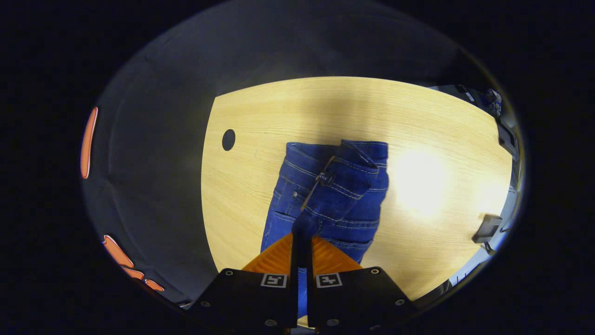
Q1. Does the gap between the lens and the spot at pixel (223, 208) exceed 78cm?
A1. no

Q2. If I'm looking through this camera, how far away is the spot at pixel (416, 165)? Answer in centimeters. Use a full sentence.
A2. From the lens, the spot at pixel (416, 165) is about 15.5cm away.

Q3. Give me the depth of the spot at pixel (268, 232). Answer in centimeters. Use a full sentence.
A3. The distance from the camera to the spot at pixel (268, 232) is 25.9cm.

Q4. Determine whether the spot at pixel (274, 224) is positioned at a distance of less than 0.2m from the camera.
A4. no

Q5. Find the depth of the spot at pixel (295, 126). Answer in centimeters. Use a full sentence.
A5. In this image, the depth of the spot at pixel (295, 126) is roughly 23.5cm.

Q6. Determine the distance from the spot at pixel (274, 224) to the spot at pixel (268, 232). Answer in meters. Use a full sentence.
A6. The vector from the spot at pixel (274, 224) to the spot at pixel (268, 232) has a length of 0.032m.

